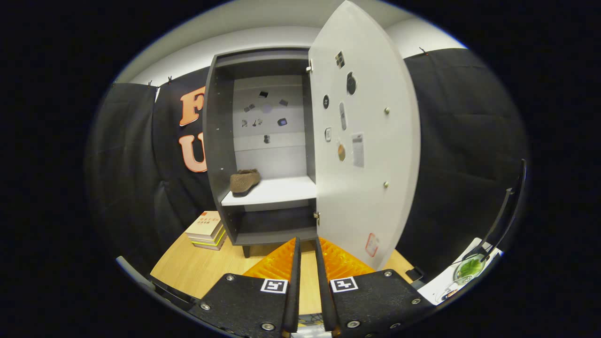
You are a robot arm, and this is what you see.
How far off is the surface at (186, 187) from whoever took this picture? About 63.0 cm.
